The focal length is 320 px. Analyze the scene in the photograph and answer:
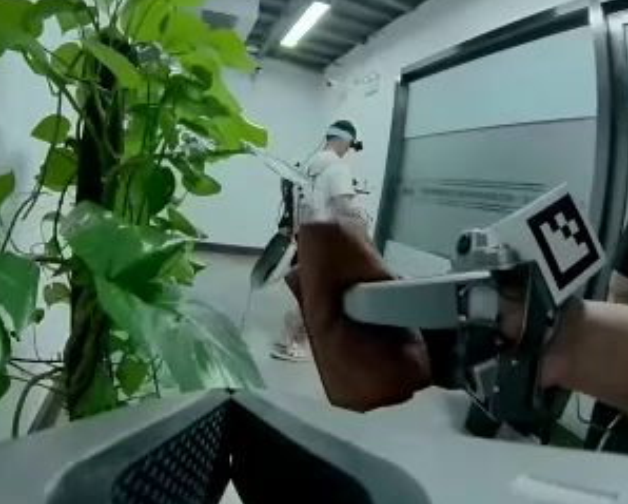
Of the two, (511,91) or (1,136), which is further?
(511,91)

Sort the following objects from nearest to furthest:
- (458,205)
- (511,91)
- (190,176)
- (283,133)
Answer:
(190,176), (511,91), (458,205), (283,133)

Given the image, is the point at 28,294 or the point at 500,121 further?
the point at 500,121

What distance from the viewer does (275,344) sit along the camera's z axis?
241.7cm

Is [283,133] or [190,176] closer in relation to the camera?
[190,176]

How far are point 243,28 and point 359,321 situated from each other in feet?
10.836

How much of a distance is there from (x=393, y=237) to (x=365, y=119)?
4.874ft

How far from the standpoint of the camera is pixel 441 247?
269.4cm

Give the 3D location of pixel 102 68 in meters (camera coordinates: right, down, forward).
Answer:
(-0.353, -0.324, 0.417)

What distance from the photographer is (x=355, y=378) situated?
21.4cm

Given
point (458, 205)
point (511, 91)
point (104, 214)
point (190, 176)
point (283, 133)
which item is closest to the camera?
point (104, 214)

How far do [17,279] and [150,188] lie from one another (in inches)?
10.66

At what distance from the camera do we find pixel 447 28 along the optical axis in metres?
2.506

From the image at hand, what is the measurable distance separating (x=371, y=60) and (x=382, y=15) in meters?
0.546

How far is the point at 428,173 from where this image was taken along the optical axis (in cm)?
285.0

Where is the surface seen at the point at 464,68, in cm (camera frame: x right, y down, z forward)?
(133.9, -150.1, 245.0)

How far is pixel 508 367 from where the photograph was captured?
0.208 meters

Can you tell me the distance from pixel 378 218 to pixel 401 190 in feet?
1.204

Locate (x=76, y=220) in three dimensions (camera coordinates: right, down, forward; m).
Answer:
(-0.279, -0.036, 0.307)

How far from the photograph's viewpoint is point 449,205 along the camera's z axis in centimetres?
263.7

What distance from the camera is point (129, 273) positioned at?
288 millimetres

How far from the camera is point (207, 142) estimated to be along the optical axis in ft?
1.457

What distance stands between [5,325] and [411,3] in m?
3.933
